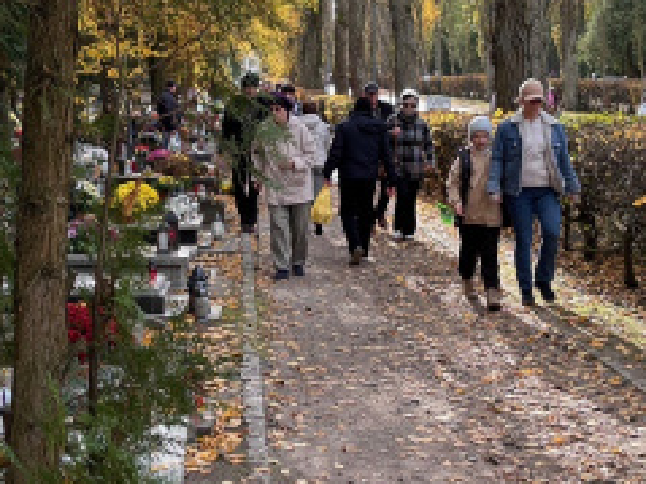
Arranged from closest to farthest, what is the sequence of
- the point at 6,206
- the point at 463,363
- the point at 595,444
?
the point at 6,206 → the point at 595,444 → the point at 463,363

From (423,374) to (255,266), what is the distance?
535cm

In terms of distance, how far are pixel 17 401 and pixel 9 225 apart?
616mm

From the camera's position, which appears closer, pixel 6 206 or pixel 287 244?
pixel 6 206

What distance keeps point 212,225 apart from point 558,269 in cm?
581

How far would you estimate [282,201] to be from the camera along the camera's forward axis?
12.6 meters

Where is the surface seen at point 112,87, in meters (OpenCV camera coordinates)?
(-0.62, -0.46, 3.60)

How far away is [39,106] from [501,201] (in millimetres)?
8368

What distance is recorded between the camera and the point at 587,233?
44.3ft

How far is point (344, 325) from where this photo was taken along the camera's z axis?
420 inches

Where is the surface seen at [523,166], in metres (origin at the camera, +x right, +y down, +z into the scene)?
(1.72, -0.65, 10.59)

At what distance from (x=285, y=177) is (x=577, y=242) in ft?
12.2

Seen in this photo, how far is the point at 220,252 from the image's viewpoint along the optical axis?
49.7ft

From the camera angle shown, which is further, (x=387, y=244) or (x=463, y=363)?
(x=387, y=244)

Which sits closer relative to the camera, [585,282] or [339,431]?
[339,431]

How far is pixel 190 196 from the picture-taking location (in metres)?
15.0

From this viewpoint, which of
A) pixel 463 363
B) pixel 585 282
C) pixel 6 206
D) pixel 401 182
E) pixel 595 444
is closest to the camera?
pixel 6 206

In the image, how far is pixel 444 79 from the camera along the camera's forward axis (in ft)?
256

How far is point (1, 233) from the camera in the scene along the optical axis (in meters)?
3.17

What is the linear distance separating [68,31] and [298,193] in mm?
9945

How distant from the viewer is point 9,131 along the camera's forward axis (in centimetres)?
374

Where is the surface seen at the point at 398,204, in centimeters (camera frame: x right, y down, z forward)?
(99, -50, 1617)

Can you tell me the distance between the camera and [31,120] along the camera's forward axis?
9.25 feet
